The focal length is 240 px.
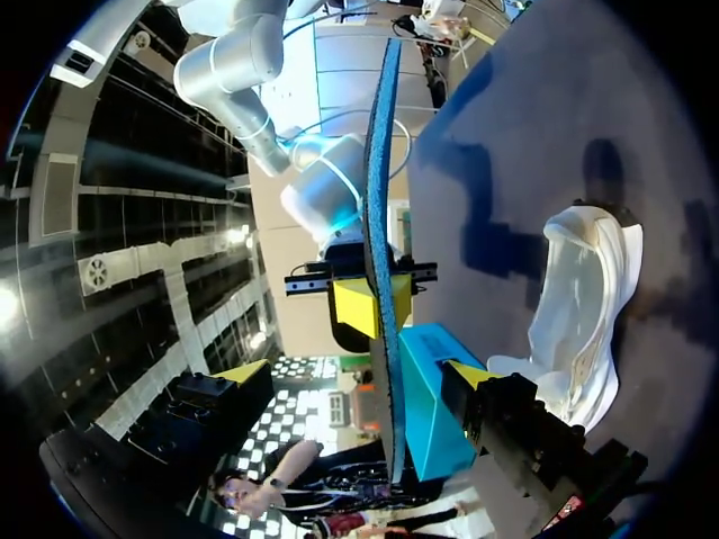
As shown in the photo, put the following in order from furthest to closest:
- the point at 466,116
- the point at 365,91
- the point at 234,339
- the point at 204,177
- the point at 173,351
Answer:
the point at 234,339
the point at 204,177
the point at 173,351
the point at 365,91
the point at 466,116

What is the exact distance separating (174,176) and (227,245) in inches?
118.92

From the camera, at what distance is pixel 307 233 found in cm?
224.3

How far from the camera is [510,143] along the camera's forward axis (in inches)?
11.74

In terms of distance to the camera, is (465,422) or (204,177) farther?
(204,177)

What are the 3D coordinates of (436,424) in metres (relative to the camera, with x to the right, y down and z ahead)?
(0.146, 0.294, 0.366)

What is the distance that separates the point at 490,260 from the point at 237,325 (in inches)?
320.89

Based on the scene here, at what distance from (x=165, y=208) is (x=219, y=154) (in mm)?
2416

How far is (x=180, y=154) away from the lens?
397.9cm

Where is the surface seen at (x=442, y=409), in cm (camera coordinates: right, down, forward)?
(15.3, 25.4, 36.2)

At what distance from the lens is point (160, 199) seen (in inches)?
152.03

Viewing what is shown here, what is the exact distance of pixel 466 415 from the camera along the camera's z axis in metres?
0.073

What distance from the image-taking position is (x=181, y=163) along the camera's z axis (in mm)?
4078

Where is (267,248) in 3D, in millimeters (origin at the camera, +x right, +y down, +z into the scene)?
(-923, -217, 2255)

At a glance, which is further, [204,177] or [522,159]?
[204,177]

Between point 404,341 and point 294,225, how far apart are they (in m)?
1.841

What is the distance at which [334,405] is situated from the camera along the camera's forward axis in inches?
128.51

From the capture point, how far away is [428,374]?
448mm

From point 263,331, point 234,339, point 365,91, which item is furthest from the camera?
point 263,331

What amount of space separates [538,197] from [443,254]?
400mm

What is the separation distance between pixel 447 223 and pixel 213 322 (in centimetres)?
701.8

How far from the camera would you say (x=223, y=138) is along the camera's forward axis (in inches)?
214.42

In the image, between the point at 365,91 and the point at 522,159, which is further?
the point at 365,91
